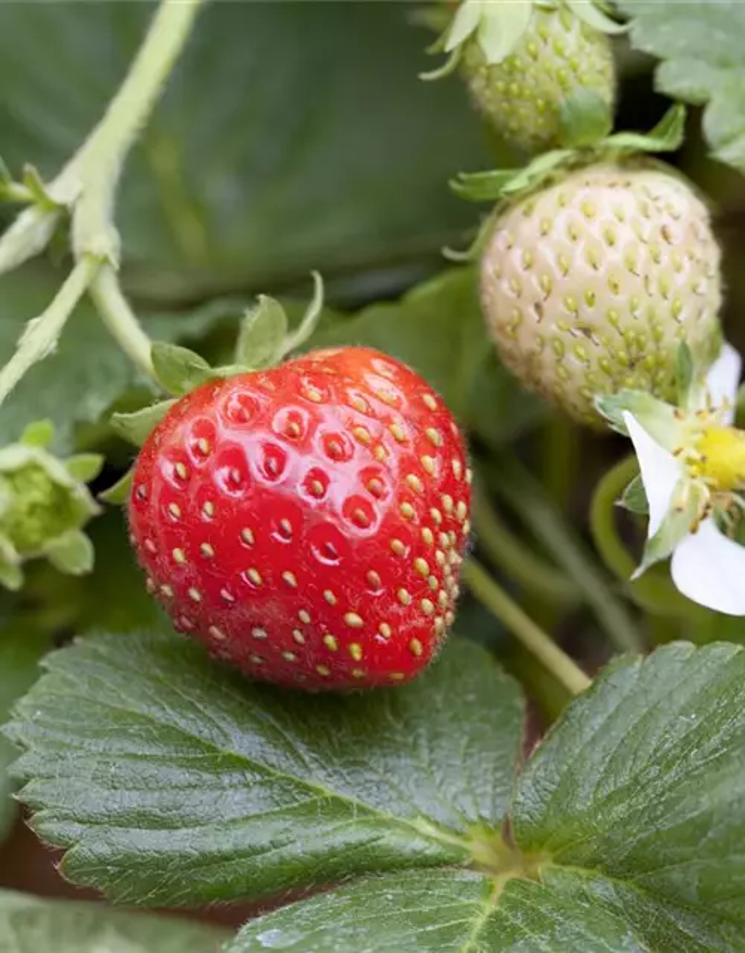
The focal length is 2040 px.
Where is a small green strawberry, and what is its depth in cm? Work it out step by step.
Location: (602, 282)
Endpoints: (528, 386), (680, 177)
Size in the image = sqrt((680 - 528)^2 + (386 - 177)^2) = 258 px
Physical size: about 2.5 cm
Depth = focal length * physical size / size in the image = 2040 * 2.5 / 258 = 19.8 cm
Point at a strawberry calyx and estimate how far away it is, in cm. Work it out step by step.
Location: (562, 161)
Endpoints: (446, 250), (681, 104)
Size in the image = sqrt((681 - 446)^2 + (250 - 104)^2) = 277 px
Physical size: about 2.7 cm
Depth = focal length * physical size / size in the image = 2040 * 2.7 / 277 = 19.9 cm
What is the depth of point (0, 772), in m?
0.212
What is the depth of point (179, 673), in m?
0.198
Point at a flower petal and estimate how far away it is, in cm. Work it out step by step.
Location: (654, 471)
Endpoints: (628, 411), (659, 527)
Size in the image = sqrt((659 - 628)^2 + (527 - 411)^2) = 120 px
Physical size: about 1.1 cm
Depth = focal length * physical size / size in the image = 2040 * 1.1 / 120 = 18.7 cm
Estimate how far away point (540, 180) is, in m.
0.199
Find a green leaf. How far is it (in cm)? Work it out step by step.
Location: (255, 770)
Endpoints: (18, 770), (510, 770)
Size in the image = 510 - 18 = 492 px
Physical size: about 4.6 cm
Depth = focal length * physical size / size in the image = 2040 * 4.6 / 492 = 19.1 cm
